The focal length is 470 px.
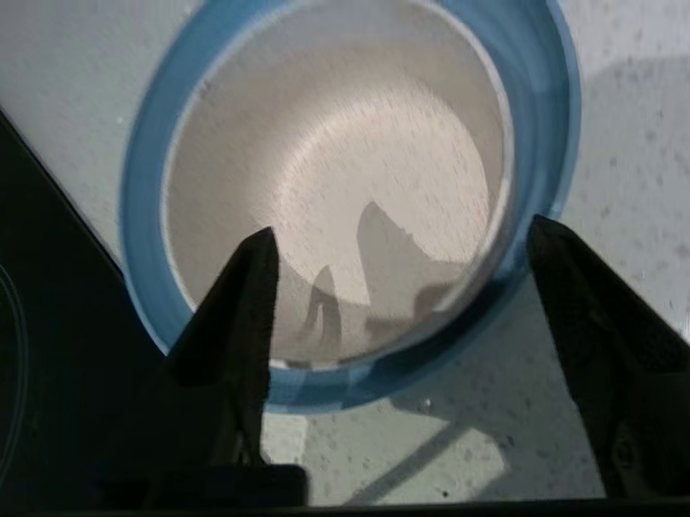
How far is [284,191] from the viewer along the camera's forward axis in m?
0.218

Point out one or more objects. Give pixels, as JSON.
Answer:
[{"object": "speckled countertop", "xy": [657, 143]}]

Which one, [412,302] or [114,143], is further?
[114,143]

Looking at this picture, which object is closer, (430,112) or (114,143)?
(430,112)

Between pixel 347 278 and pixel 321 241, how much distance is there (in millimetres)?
22

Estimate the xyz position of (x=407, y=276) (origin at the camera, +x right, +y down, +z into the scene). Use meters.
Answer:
(0.024, 0.007, 0.184)

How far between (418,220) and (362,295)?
0.125 ft

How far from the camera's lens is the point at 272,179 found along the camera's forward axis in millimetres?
217

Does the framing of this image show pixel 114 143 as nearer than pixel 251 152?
No

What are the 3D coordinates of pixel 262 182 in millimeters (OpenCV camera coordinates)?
(-38, -35, 215)

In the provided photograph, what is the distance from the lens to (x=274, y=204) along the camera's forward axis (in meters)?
0.217

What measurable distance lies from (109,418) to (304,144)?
0.555 ft

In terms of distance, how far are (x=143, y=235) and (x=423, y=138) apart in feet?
0.450

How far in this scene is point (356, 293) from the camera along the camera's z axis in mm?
193

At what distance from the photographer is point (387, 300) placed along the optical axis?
7.33 inches

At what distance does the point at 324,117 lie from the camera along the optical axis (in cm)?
21.2

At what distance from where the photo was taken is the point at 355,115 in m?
0.207

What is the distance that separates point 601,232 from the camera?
156mm
